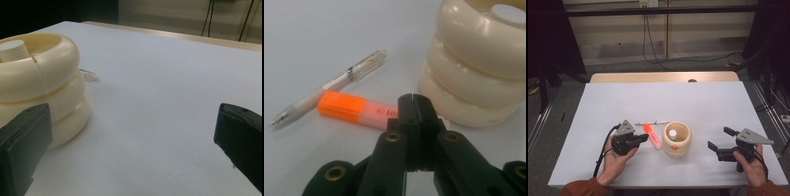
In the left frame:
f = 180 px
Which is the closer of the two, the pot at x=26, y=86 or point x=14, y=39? pot at x=26, y=86
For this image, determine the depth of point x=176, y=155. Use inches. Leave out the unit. 6.9
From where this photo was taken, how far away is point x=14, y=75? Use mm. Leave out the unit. 124
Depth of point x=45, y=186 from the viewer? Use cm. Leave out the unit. 15.2
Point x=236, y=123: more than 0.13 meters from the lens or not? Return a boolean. False
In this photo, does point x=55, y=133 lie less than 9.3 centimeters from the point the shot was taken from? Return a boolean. False
